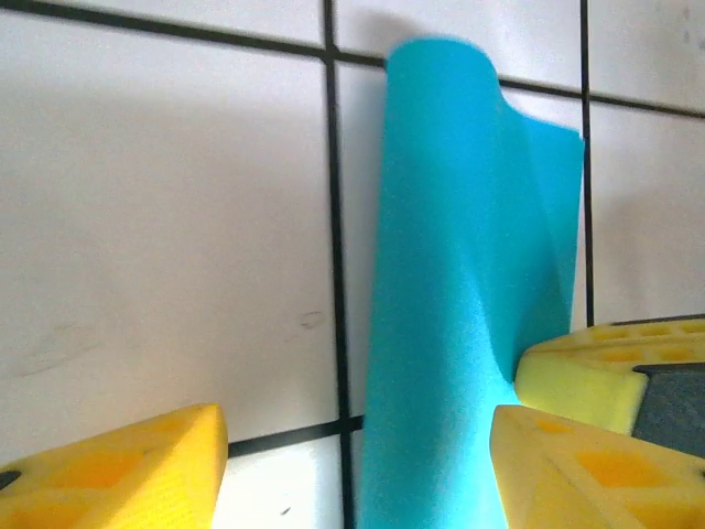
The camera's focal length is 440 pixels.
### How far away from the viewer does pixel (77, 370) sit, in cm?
Maybe 9.3 cm.

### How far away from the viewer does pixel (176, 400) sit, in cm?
Maybe 10.1 cm.

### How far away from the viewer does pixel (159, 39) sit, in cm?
Maybe 9.8 cm.

